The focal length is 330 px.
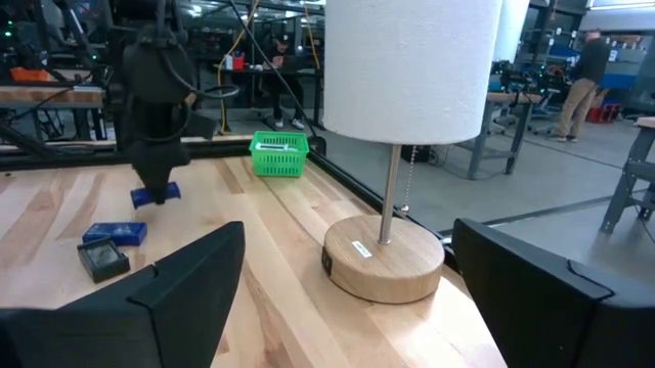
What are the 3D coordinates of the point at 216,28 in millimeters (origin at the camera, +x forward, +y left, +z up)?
(4121, 1339, 1939)

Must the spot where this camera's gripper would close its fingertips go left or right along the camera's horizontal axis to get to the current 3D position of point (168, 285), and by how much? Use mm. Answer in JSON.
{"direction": "left", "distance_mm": 41}

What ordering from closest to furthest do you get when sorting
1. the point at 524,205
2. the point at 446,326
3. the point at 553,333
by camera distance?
the point at 553,333, the point at 446,326, the point at 524,205

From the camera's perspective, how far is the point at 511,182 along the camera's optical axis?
129.21 inches

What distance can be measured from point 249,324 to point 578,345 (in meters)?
0.288

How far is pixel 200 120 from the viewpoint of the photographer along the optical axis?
455 mm

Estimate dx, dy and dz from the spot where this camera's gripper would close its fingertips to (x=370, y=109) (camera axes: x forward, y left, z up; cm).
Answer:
(16.4, -2.8, 7.9)

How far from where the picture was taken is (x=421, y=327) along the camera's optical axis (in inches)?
12.44

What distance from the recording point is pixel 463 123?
27.9 centimetres

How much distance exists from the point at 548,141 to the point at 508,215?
318.3 centimetres

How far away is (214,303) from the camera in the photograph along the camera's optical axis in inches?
3.29

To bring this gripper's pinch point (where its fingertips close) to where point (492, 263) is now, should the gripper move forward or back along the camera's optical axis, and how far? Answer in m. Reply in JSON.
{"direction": "back", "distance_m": 0.024}

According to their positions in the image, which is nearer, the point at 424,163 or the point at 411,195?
the point at 411,195

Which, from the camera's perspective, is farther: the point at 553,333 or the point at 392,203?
the point at 392,203

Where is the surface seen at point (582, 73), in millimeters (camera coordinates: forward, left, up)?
(4163, -3270, 1401)

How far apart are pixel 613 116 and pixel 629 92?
1.543ft

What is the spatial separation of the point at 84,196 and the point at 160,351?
57.0 centimetres

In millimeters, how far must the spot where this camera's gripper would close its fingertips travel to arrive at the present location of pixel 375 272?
243

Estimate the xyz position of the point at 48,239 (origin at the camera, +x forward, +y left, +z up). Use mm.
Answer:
(405, 339, -69)

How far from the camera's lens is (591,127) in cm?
539.3

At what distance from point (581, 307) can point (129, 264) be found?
40.2 cm

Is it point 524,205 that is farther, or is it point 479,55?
point 524,205

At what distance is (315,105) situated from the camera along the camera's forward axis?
4826 millimetres

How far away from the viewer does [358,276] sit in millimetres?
341

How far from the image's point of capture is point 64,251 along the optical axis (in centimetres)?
38.4

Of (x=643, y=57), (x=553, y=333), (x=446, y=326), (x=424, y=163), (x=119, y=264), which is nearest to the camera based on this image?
(x=553, y=333)

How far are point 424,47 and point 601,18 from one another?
19.585 ft
